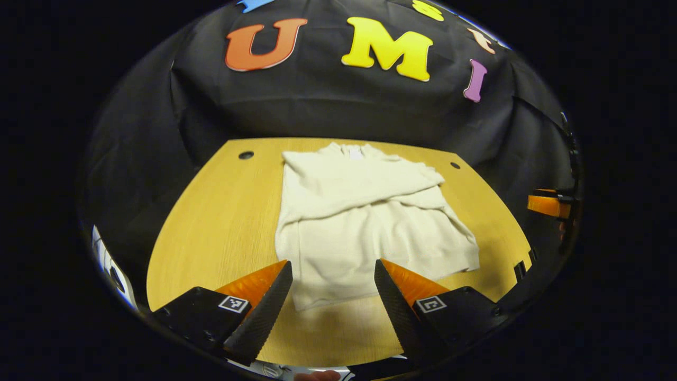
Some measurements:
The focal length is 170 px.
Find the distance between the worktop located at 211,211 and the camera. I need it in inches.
11.2 in

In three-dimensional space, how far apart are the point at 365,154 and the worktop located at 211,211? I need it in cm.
45.1 cm

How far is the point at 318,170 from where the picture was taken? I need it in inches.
15.0 in

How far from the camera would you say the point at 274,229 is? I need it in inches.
11.0 in

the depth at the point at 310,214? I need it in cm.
29.8 cm

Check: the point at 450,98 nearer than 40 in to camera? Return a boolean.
true

